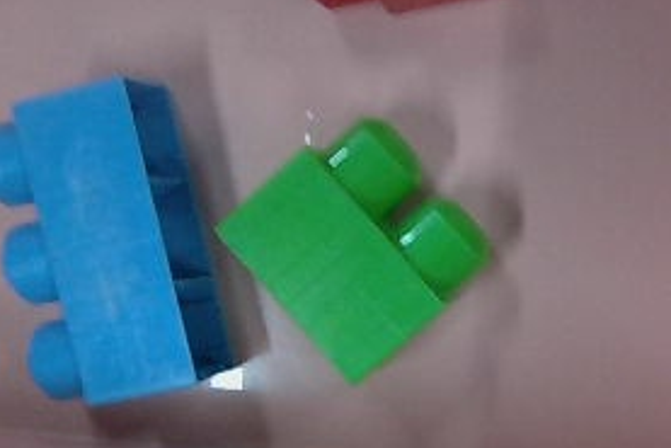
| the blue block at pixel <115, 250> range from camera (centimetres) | 34.0 |
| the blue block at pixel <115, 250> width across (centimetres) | 6.2 |
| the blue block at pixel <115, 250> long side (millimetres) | 93 |
